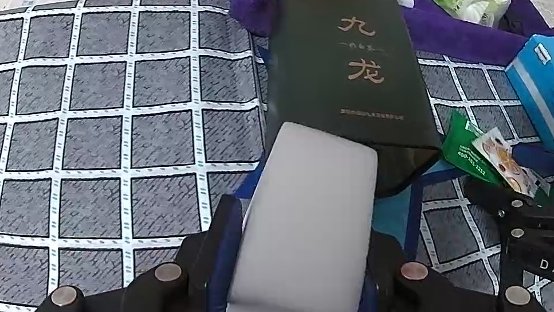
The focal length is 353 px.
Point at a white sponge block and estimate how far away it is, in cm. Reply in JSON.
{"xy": [306, 228], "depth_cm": 9.3}
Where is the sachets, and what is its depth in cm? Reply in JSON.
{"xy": [494, 159], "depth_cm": 22.3}
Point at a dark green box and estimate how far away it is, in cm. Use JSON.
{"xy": [347, 61], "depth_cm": 16.8}
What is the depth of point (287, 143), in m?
0.11
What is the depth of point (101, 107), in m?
0.19
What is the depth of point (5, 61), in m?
0.19
